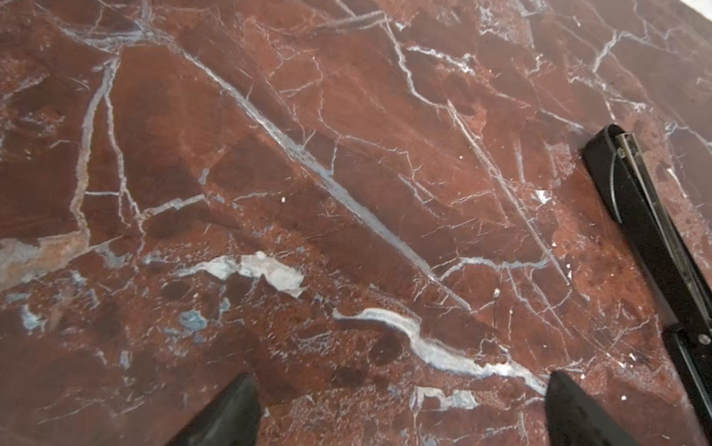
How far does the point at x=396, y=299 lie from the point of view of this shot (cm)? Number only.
19.1
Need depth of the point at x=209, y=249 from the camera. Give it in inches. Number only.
7.1
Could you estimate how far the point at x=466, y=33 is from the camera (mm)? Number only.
267
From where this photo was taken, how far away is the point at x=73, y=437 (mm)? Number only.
151
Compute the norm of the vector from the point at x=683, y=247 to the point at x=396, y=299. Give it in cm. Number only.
20.5
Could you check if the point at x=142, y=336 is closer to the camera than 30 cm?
Yep
